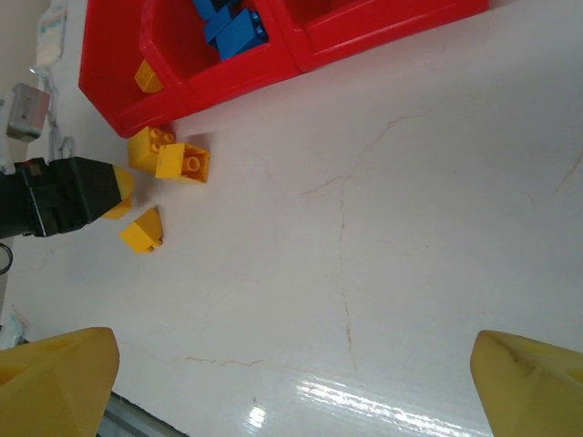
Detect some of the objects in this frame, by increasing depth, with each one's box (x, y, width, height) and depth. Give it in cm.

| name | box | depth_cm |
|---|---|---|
| red plastic bin | [271, 0, 218, 72] | 23.4 |
| blue toy block | [215, 8, 53, 53] | 28.7 |
| red plastic bin | [140, 0, 161, 112] | 30.1 |
| blue toy block | [204, 5, 31, 43] | 30.5 |
| yellow toy block | [156, 143, 54, 40] | 33.0 |
| yellow toy block | [119, 208, 44, 45] | 35.8 |
| yellow toy block | [128, 127, 48, 47] | 36.0 |
| red plastic bin | [79, 0, 110, 137] | 38.3 |
| yellow toy block | [135, 60, 29, 34] | 38.7 |

